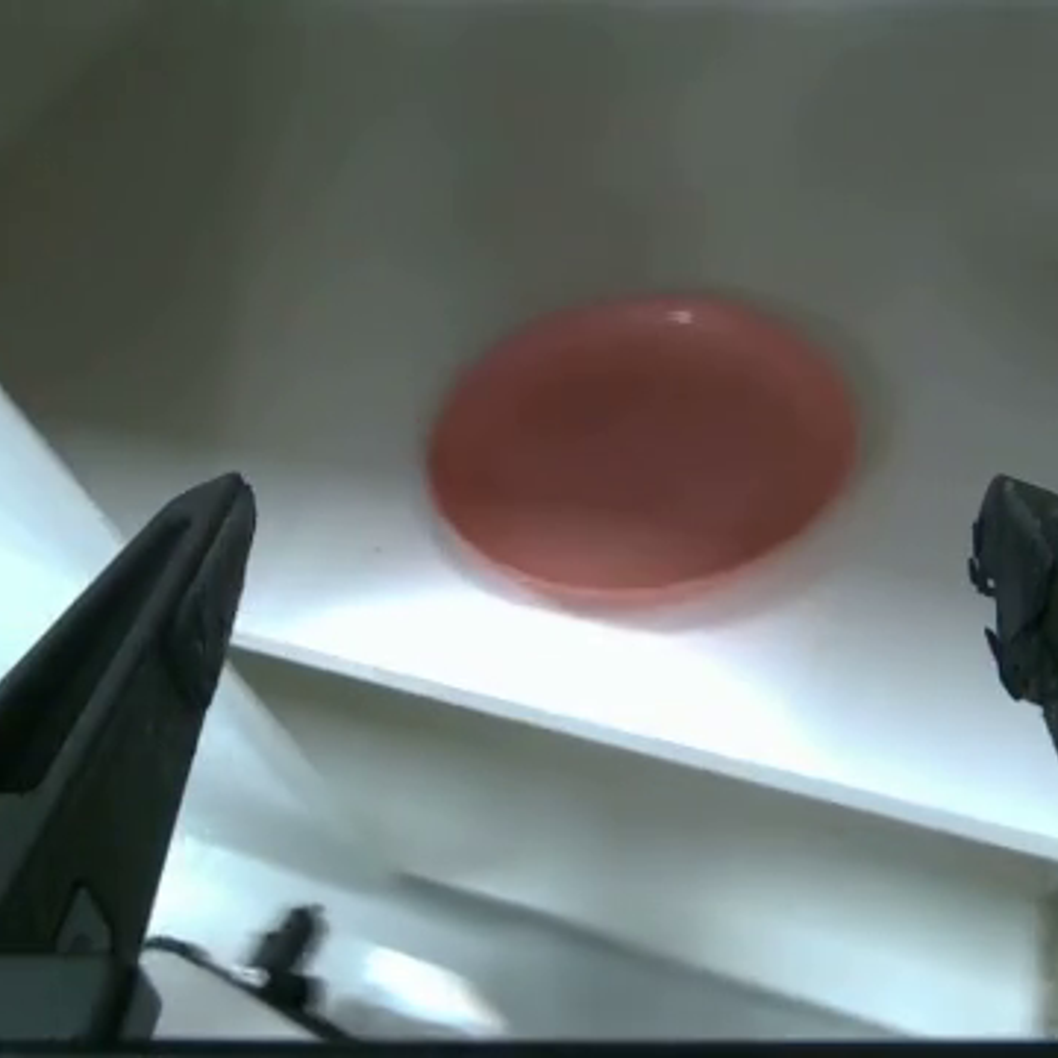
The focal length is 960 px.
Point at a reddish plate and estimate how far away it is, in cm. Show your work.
Location: (642, 439)
Edge pixels: (430, 449), (853, 449)
Apparent size = 853 - 430 = 423 px
Actual size: about 16.6 cm
Depth = focal length * actual size / apparent size = 960 * 16.6 / 423 = 37.7 cm
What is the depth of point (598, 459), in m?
0.380
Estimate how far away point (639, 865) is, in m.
0.580
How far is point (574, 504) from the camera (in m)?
0.369
